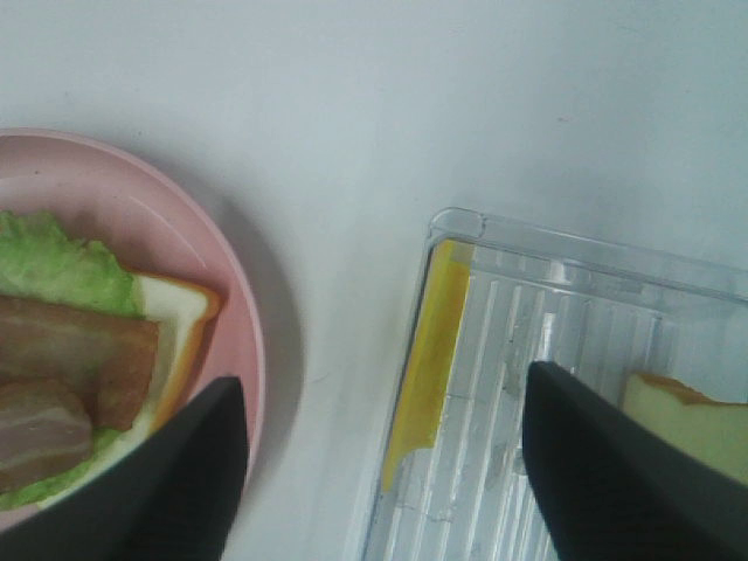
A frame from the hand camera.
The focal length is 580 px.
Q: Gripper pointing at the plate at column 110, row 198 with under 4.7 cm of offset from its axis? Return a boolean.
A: False
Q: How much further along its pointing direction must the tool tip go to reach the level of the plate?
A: 15.3 cm.
